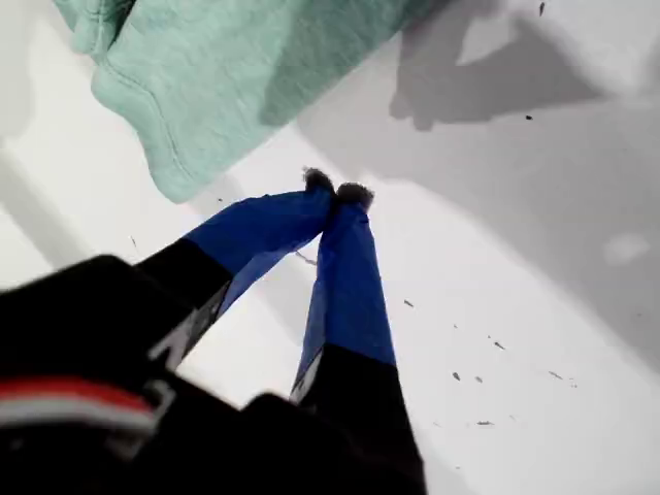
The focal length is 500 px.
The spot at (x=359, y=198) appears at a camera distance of 7.9 in.
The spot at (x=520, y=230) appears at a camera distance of 6.8 in.
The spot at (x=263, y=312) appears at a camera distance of 11.0 in.
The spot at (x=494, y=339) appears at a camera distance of 8.1 in.
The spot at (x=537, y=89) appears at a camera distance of 5.8 in.
